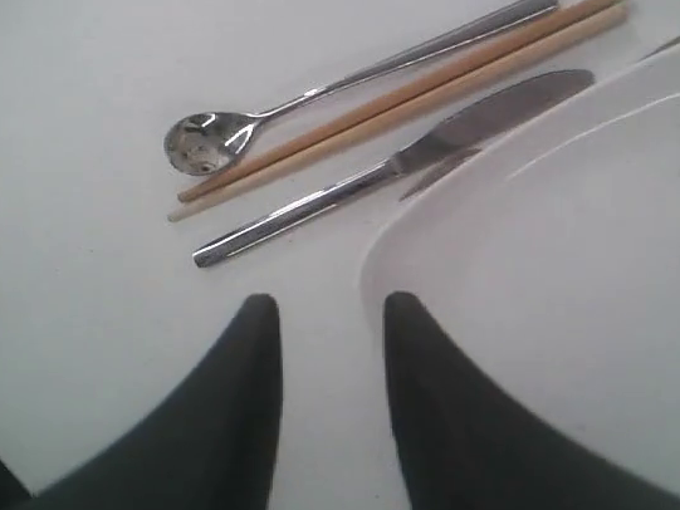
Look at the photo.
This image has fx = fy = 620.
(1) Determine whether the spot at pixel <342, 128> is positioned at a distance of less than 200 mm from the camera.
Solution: No
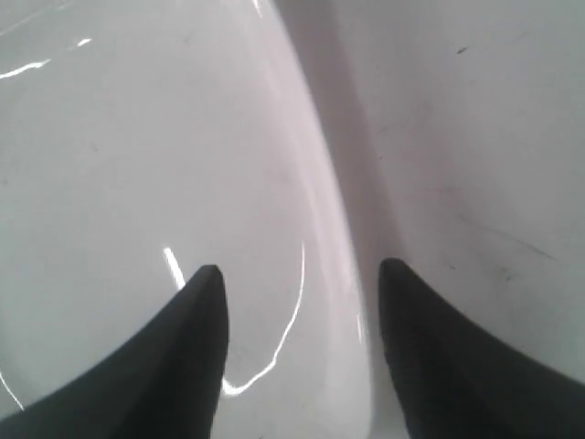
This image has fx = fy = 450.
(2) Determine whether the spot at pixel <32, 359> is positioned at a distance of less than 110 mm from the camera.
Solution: No
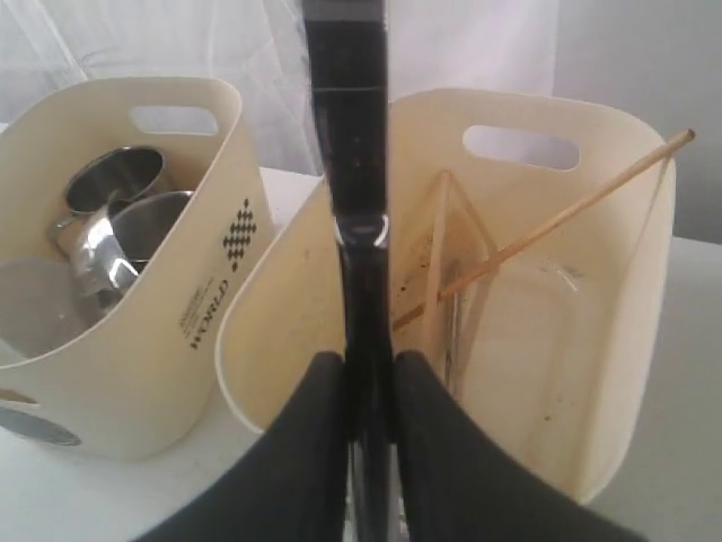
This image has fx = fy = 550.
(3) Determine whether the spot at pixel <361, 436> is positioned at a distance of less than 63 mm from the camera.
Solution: No
